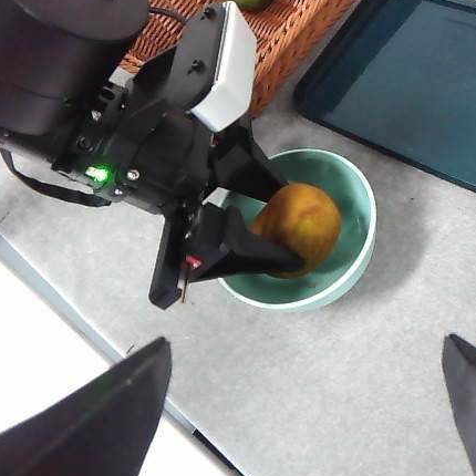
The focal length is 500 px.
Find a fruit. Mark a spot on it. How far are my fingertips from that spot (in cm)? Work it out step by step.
Where the fingertips would meet: at (310, 352), depth ≈ 12.3 cm
Fruit: at (299, 225), depth ≈ 31.4 cm
Ahead = object depth - fingertip depth = 31.4 - 12.3 = 19.1 cm
Right of the fingertips ≈ -0.6 cm
Down from the fingertips ≈ -3.4 cm
Total distance = √(ahead² + right² + down²) = √(19.1² + (-0.6)² + (-3.4)²) = 19.4 cm
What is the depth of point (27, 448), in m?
0.075
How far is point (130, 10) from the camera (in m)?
0.205
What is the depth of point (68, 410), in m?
0.087
